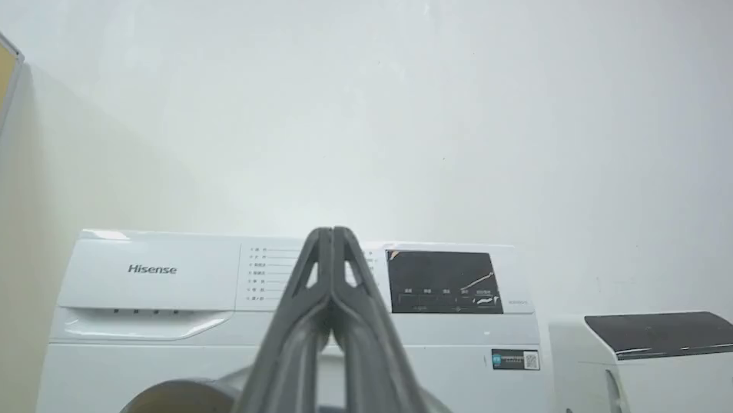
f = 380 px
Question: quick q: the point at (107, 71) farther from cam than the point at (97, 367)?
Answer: yes

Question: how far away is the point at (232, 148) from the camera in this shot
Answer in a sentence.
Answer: I'd say 0.822 meters.

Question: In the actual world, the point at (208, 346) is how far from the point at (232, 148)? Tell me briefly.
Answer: Around 0.509 meters, point to point.

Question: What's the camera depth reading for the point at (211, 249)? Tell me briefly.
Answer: 0.468 meters from the camera.

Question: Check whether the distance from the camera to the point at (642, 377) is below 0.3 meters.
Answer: no

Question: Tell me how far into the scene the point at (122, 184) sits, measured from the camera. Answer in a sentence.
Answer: The point at (122, 184) sits about 0.771 meters away.

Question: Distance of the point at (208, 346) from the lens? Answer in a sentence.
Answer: It's about 0.424 meters away.

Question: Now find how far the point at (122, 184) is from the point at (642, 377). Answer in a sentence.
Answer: I'd say 1.101 meters.

